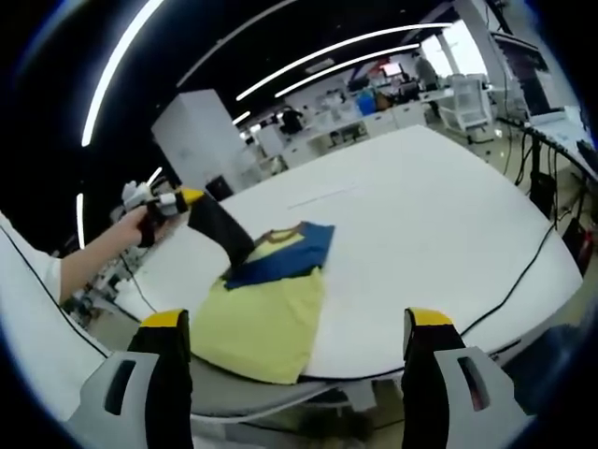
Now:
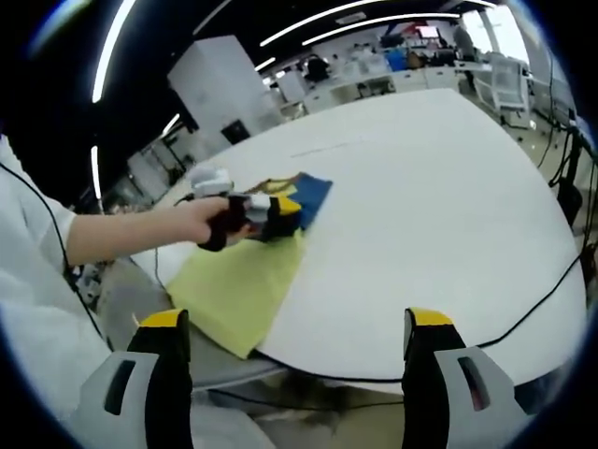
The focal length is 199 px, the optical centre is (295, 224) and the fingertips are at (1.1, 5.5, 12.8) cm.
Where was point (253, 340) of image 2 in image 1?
[296, 368]
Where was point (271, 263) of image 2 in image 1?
[295, 300]
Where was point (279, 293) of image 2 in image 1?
[311, 323]
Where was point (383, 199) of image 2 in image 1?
[382, 233]
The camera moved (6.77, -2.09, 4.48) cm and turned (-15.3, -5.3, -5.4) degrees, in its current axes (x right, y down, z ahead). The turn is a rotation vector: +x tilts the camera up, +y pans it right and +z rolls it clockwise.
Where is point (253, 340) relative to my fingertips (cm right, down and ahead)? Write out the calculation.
In image 1: (296, 368)
Lens distortion: too large to triangulate
Depth ≈ 23.7 cm
Right of the camera ≈ -5.8 cm
Down from the camera ≈ 15.9 cm
From the fingertips = (right, down, depth) - fingertips = (-5.8, 15.9, 23.7) - (1.1, 5.5, 12.8) = (-6.9, 10.4, 10.9) cm
Between the fingers? no
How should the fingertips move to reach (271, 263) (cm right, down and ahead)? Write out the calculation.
In image 1: (295, 300)
Lens distortion: small
Without the rotation = (295, 300) rotated by (15.3, 5.3, 5.4) degrees = (309, 244)
Disparity in x = 309 - 271 = 38 px
Pixels from centre = 309 - 295 = 14 px
Depth = (focal length * move right - pixels from centre * move ahead) / disparity = (199 * 6.77 - 14 * 4.48) / 38 = (1347.23 - 62.72) / 38 = 1284.51 / 38 = 33.8 cm
Right of the camera = (x - centre x) * depth / focal length = (271 - 295) * 33.8 / 199 = -4.1 cm
Down from the camera = (y - centre y) * depth / focal length = (263 - 224) * 33.8 / 199 = 6.6 cm
From the fingertips = (right, down, depth) - fingertips = (-4.1, 6.6, 33.8) - (1.1, 5.5, 12.8) = (-5.2, 1.1, 21.0) cm
Between the fingers? no
